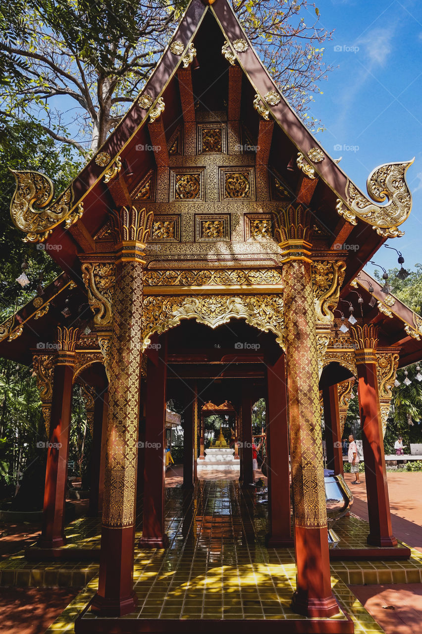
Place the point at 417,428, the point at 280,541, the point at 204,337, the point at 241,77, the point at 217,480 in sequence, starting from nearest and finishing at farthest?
the point at 241,77
the point at 280,541
the point at 204,337
the point at 217,480
the point at 417,428

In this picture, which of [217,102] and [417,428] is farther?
[417,428]

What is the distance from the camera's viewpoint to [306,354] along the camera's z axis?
13.6 feet

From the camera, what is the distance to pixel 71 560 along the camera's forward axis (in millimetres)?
6094

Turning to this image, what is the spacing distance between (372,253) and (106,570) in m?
4.28

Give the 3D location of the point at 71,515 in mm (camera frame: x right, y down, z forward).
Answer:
(-3332, 4752, 9461)

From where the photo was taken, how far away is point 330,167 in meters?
4.07

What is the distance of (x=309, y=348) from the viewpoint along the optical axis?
13.7 feet

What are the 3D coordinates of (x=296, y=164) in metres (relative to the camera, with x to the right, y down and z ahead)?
(0.94, -1.68, 4.36)

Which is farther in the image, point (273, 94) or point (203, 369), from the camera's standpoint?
point (203, 369)

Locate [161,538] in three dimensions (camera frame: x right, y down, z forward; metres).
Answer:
(-0.77, 3.44, 6.16)

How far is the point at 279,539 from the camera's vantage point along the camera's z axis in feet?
20.1

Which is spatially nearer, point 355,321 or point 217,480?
point 355,321

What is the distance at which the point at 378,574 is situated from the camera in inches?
219

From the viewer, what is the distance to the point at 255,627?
3.53 metres

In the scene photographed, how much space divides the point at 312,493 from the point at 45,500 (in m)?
4.79

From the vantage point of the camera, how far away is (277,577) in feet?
15.3

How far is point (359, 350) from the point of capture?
278 inches

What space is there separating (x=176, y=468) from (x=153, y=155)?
20525 mm

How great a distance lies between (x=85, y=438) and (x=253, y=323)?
49.3 feet

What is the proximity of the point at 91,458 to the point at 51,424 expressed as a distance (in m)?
3.03

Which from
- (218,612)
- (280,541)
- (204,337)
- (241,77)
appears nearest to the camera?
(218,612)

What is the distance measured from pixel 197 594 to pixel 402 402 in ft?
69.7
